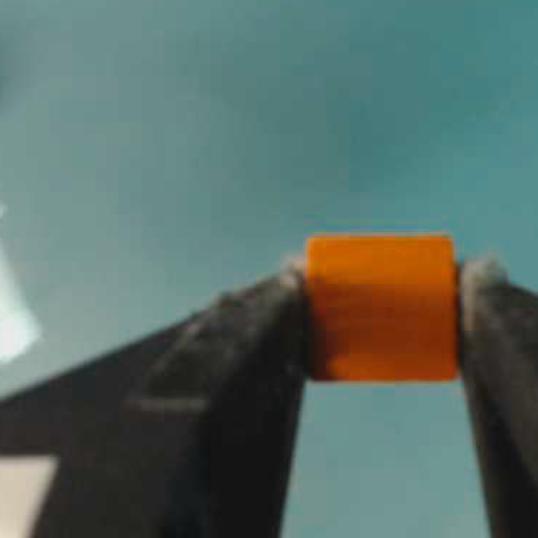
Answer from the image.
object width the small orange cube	22 mm.
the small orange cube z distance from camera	138 mm.
